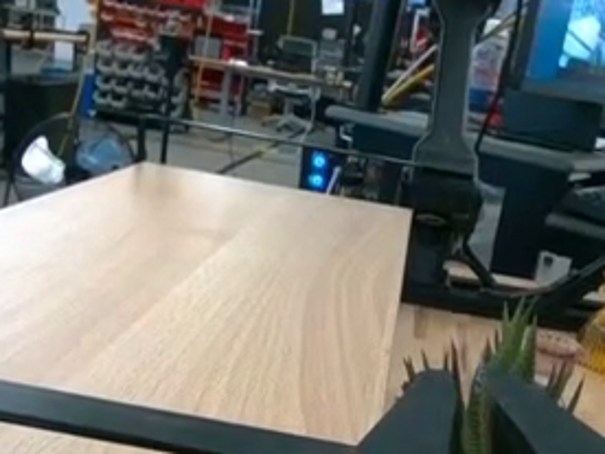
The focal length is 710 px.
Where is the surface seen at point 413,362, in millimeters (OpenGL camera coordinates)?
(83, -101, -515)

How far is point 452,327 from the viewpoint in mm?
587

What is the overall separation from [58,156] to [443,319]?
274.0 centimetres

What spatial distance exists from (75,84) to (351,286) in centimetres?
318.4

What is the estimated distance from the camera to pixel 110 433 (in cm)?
18.0

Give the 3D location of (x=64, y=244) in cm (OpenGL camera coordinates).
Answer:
(-9.8, -0.8, -31.5)

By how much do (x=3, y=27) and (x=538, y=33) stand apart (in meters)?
3.16

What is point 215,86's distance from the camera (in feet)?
12.42

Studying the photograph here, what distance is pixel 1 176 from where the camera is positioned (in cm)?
313.9

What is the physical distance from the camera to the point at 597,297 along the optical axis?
2.125 feet

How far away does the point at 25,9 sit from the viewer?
356.5 cm

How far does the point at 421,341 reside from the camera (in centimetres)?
55.4

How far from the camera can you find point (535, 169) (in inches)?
34.35

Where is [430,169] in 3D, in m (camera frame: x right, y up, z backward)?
(0.125, 0.054, -0.678)

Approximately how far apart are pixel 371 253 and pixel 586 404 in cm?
23.9

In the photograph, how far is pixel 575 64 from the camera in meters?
0.86

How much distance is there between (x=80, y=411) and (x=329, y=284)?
143 mm

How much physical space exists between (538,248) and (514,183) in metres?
0.09
